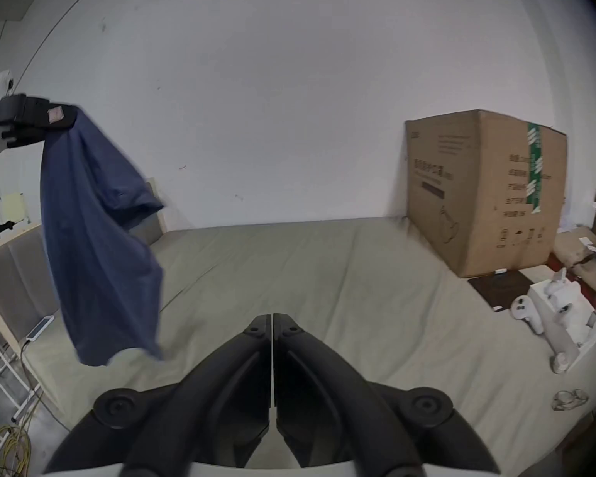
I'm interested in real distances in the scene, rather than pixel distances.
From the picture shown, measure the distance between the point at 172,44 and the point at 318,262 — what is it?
1.474 meters

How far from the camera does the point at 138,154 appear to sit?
3.682 feet

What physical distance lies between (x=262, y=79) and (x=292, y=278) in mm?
965

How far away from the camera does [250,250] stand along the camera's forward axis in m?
0.909

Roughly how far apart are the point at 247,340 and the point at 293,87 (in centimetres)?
114.5

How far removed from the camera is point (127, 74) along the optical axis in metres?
0.877

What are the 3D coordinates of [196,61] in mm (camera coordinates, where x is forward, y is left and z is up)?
(863, 539, 994)

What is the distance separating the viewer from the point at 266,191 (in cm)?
116.1

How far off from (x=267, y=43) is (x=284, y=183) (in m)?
0.769

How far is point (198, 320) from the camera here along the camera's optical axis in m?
0.532

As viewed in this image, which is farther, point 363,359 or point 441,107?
point 441,107

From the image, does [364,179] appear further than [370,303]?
Yes

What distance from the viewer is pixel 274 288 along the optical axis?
25.69 inches

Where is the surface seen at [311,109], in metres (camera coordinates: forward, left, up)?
(0.959, -0.081, 0.629)

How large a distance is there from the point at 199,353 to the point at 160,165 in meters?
1.212

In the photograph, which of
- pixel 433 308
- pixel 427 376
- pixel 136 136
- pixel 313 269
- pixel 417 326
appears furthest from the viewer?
pixel 136 136

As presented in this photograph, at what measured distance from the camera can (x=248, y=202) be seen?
47.12 inches

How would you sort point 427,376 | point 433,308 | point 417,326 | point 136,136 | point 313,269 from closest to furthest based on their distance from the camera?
1. point 427,376
2. point 417,326
3. point 433,308
4. point 313,269
5. point 136,136

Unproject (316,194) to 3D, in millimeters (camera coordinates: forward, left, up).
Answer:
(1139, -101, 230)

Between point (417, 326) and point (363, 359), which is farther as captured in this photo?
point (417, 326)

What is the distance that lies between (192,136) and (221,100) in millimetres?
269

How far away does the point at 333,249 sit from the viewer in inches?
33.52

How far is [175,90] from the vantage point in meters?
0.940
